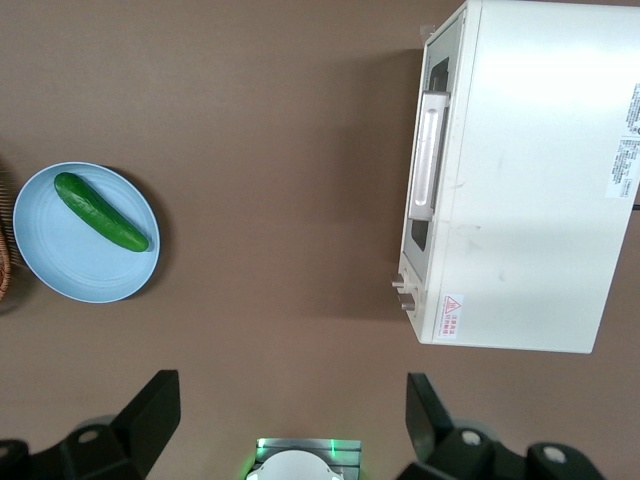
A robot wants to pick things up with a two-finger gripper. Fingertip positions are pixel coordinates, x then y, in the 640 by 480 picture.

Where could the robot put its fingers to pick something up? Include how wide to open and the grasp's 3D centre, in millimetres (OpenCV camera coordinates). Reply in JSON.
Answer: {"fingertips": [[96, 270], [102, 306]], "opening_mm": 64, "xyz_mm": [-375, 80, 637]}

